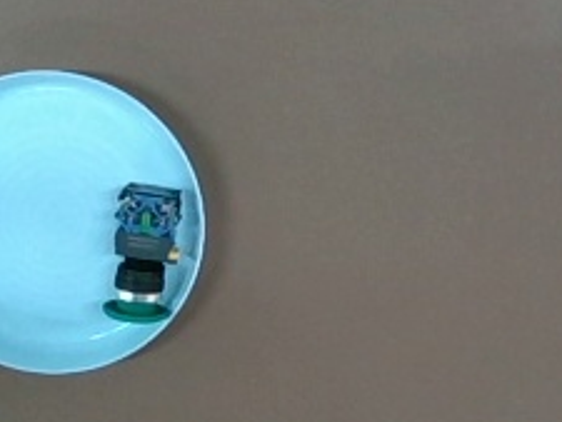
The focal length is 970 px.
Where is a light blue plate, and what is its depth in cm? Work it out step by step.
Location: (13, 176)
Opposite edges: (49, 71), (49, 370)
Size in the image = 370 - 71 = 299 px
Physical size: about 18.4 cm
Depth = focal length * physical size / size in the image = 970 * 18.4 / 299 = 59.7 cm
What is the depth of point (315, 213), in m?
0.594
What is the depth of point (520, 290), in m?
0.600
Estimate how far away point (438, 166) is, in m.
0.591
